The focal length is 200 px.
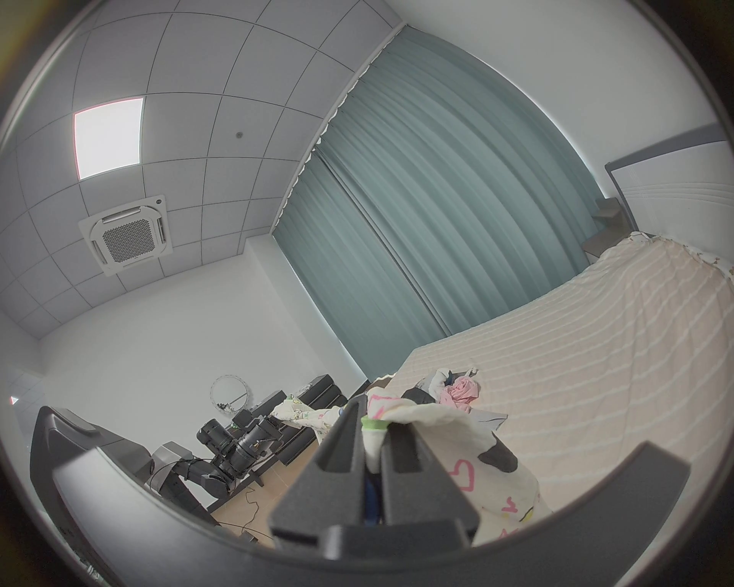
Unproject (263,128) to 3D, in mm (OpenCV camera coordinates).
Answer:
(-977, -1573, 1400)

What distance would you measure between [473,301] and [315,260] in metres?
1.989

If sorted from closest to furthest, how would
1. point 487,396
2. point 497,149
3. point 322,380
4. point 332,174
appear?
point 487,396 → point 497,149 → point 332,174 → point 322,380

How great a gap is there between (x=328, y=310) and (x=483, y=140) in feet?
8.567

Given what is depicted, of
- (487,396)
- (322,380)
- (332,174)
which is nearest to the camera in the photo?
(487,396)

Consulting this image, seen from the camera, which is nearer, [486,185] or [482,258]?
[486,185]

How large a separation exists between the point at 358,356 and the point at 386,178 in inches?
90.19

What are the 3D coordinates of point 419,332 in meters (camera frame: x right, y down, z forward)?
(0.554, 0.411, 2.020)

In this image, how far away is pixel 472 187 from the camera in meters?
1.280

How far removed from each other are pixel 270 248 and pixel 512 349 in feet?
10.642

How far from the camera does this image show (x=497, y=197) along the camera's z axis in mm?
1203

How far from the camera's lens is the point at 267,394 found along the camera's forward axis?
2294mm

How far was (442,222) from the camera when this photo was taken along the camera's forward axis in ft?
4.972

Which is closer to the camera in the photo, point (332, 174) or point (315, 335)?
point (332, 174)

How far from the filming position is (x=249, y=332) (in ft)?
8.318

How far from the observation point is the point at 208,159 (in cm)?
129.7

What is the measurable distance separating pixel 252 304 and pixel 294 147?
7.294ft

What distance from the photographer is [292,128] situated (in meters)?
1.591

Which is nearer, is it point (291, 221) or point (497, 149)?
point (497, 149)

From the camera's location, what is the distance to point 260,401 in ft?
7.222

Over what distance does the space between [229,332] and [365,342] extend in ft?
6.237

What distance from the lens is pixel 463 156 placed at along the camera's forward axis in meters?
1.221

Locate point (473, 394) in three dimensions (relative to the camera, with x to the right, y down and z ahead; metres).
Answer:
(0.458, 0.433, 0.726)
